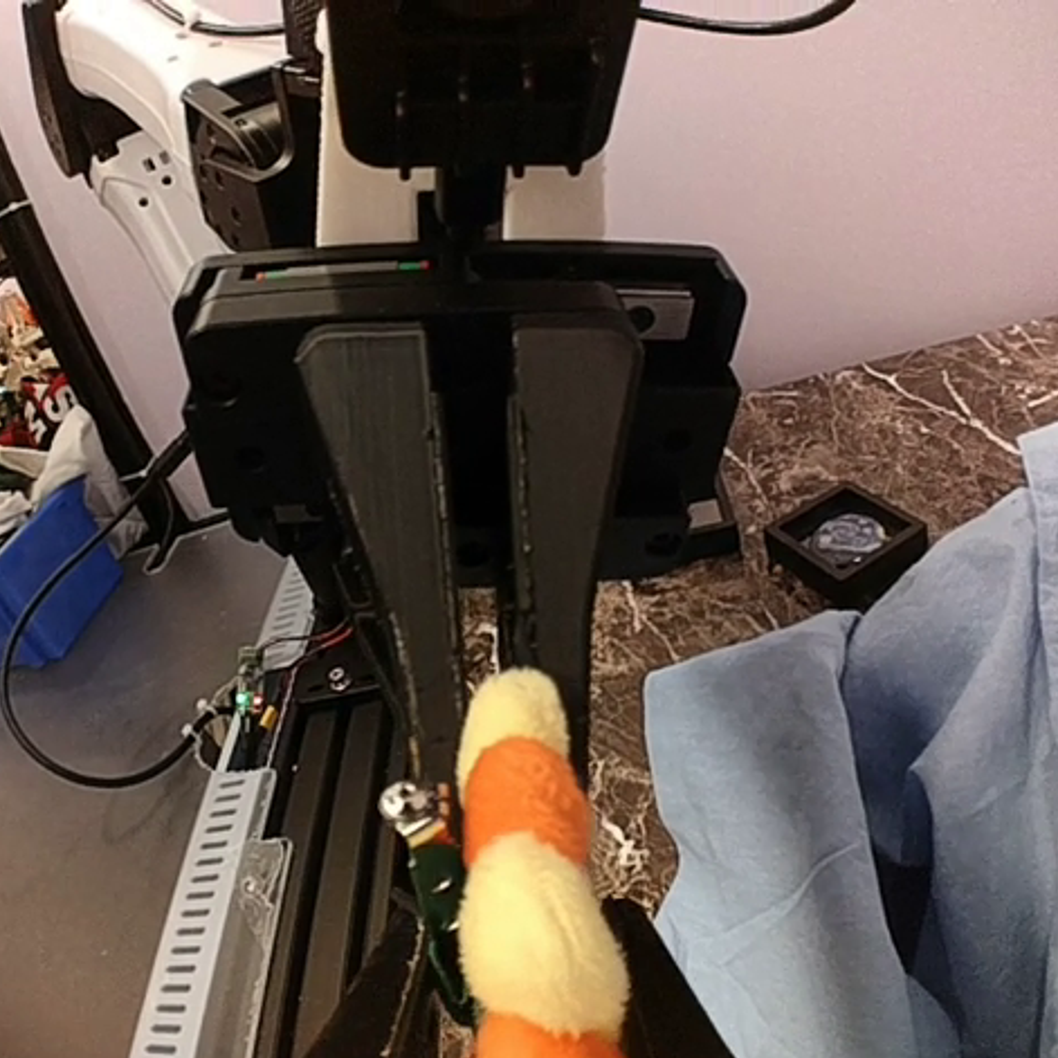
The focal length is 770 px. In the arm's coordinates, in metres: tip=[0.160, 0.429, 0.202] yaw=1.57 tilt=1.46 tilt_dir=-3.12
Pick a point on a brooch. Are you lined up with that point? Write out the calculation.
Brooch: at (425, 827)
Going straight down, the gripper lands at: (524, 931)
Error right in the image ~ -0.005 m
Error up in the image ~ 0.000 m
Image right, in the arm's axes = (cos(yaw), sin(yaw)) = (cos(1.57), sin(1.57)) = (0.001, 1.000)
Image up, in the arm's axes = (-sin(yaw), cos(yaw)) = (-1.000, 0.001)
Move = error right * image right + error up * image up = -0.005 * (0.001, 1.000) + 0.000 * (-1.000, 0.001) = (0.000, -0.005) m
Goal = tip + move = (0.160, 0.429) + (0.000, -0.005) = (0.160, 0.424) m
Length of the move = sqrt(0.000**2 + (-0.005)**2) = 0.005 m
Lined up (within 0.02 m)? 0.005 < 0.02, so yes
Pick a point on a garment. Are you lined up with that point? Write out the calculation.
Garment: at (1036, 764)
Going straight down, the gripper lands at: (524, 931)
Error right in the image ~ 0.137 m
Error up in the image ~ 0.076 m
Image right, in the arm's axes = (cos(yaw), sin(yaw)) = (cos(1.57), sin(1.57)) = (0.001, 1.000)
Image up, in the arm's axes = (-sin(yaw), cos(yaw)) = (-1.000, 0.001)
Move = error right * image right + error up * image up = 0.137 * (0.001, 1.000) + 0.076 * (-1.000, 0.001) = (-0.076, 0.137) m
Goal = tip + move = (0.160, 0.429) + (-0.076, 0.137) = (0.084, 0.566) m
Length of the move = sqrt((-0.076)**2 + 0.137**2) = 0.157 m
Lined up (within 0.02 m)? 0.157 >= 0.02, so no
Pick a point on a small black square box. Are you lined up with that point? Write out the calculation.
Small black square box: at (845, 540)
Going straight down, the gripper lands at: (524, 931)
Error right in the image ~ 0.146 m
Error up in the image ~ 0.292 m
Image right, in the arm's axes = (cos(yaw), sin(yaw)) = (cos(1.57), sin(1.57)) = (0.001, 1.000)
Image up, in the arm's axes = (-sin(yaw), cos(yaw)) = (-1.000, 0.001)
Move = error right * image right + error up * image up = 0.146 * (0.001, 1.000) + 0.292 * (-1.000, 0.001) = (-0.292, 0.146) m
Goal = tip + move = (0.160, 0.429) + (-0.292, 0.146) = (-0.132, 0.575) m
Length of the move = sqrt((-0.292)**2 + 0.146**2) = 0.326 m
Lined up (within 0.02 m)? 0.326 >= 0.02, so no
